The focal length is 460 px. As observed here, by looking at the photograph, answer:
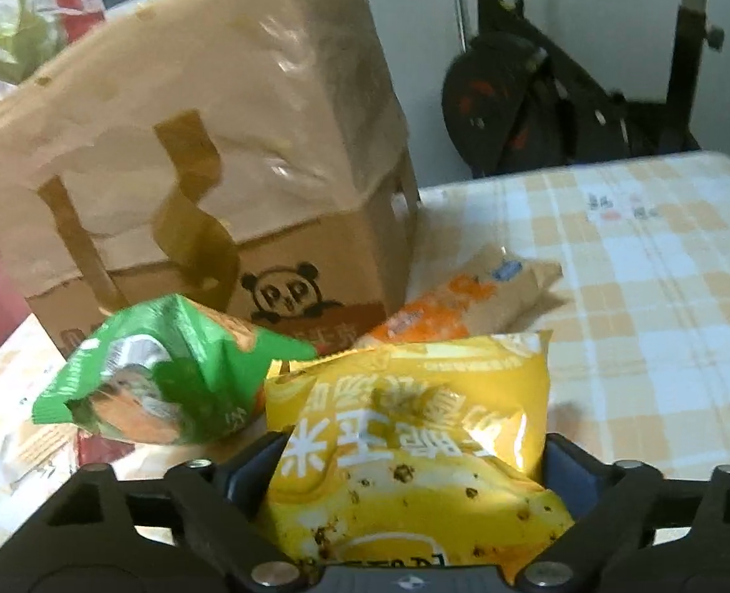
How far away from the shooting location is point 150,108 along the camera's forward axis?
198mm

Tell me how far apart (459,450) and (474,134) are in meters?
1.415

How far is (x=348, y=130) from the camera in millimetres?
210

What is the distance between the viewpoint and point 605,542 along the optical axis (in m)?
0.057

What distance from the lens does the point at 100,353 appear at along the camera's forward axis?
0.192 metres

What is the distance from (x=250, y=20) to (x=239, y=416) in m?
0.174

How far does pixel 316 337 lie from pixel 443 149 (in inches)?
57.11

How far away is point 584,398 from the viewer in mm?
191

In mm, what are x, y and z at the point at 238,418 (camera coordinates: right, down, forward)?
(-58, 54, 202)

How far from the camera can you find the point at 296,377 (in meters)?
0.131

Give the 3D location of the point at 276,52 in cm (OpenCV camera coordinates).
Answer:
(-3.9, -10.4, 17.7)

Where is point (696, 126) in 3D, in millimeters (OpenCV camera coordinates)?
(872, -478, 961)

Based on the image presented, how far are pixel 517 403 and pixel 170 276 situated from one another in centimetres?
21.5

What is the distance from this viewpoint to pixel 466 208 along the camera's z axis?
0.395m

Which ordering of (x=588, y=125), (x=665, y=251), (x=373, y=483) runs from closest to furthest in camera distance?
(x=373, y=483) < (x=665, y=251) < (x=588, y=125)

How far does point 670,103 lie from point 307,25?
979 mm

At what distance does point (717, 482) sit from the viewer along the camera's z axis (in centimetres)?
6.5

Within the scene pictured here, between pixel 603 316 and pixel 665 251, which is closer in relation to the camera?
pixel 603 316

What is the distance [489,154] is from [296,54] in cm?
128.3

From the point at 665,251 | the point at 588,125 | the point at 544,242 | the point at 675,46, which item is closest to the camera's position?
the point at 665,251

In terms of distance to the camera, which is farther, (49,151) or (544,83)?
(544,83)

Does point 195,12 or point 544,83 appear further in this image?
point 544,83

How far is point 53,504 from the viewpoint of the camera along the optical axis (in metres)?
0.065
